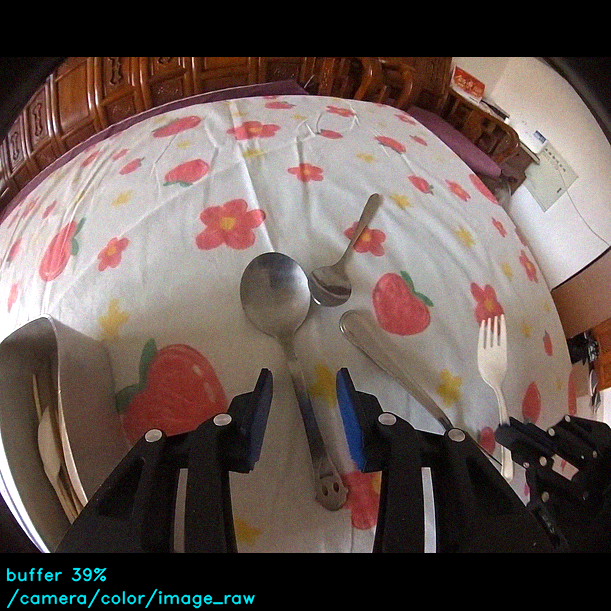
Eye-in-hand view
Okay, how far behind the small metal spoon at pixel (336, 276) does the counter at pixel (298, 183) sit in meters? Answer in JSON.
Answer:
{"answer_m": 0.037}
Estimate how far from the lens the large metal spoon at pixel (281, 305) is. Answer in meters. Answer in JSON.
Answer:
{"answer_m": 0.136}
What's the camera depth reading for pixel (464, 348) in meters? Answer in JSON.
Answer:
{"answer_m": 0.155}
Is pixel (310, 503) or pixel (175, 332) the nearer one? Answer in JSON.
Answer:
{"answer": "pixel (310, 503)"}
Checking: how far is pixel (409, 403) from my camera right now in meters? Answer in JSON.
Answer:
{"answer_m": 0.135}
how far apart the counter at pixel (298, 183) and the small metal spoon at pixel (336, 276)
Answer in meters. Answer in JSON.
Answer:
{"answer_m": 0.106}
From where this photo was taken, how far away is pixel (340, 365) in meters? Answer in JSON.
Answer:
{"answer_m": 0.139}
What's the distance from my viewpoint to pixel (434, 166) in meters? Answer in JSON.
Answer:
{"answer_m": 0.256}
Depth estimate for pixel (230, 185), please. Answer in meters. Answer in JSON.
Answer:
{"answer_m": 0.181}
